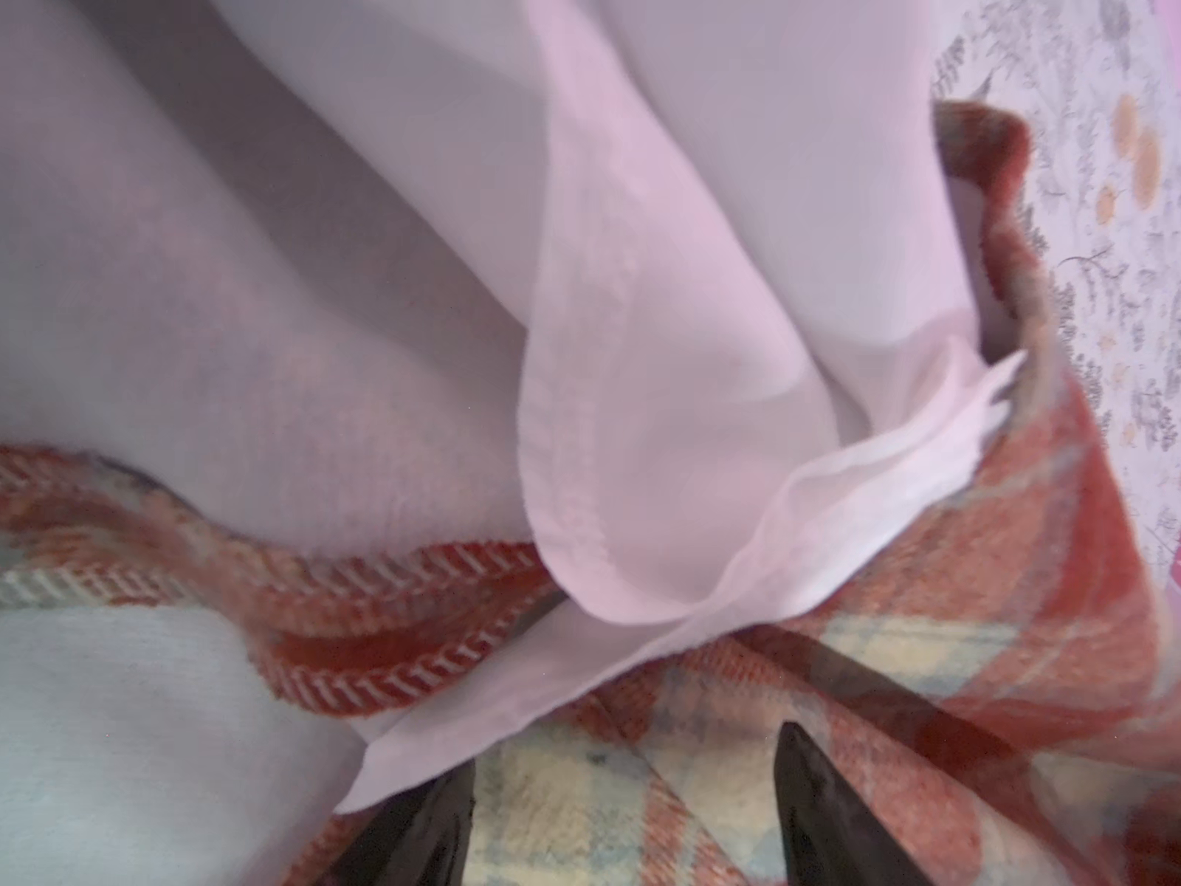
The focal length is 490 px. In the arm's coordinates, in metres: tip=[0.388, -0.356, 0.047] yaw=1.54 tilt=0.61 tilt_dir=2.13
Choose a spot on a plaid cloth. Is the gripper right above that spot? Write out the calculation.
Plaid cloth: at (993, 681)
Going straight down, the gripper lands at: (543, 656)
Offset right in the image ~ 0.103 m
Offset up in the image ~ -0.008 m
Image right, in the arm's axes = (cos(yaw), sin(yaw)) = (cos(1.54), sin(1.54)) = (0.031, 1.000)
Image up, in the arm's axes = (-sin(yaw), cos(yaw)) = (-1.000, 0.031)
Move = offset right * image right + offset up * image up = 0.103 * (0.031, 1.000) + (-0.008) * (-1.000, 0.031) = (0.011, 0.103) m
Goal = tip + move = (0.388, -0.356) + (0.011, 0.103) = (0.399, -0.253) m
Length of the move = sqrt(0.011**2 + 0.103**2) = 0.104 m
Lined up (within 0.02 m)? 0.104 >= 0.02, so no
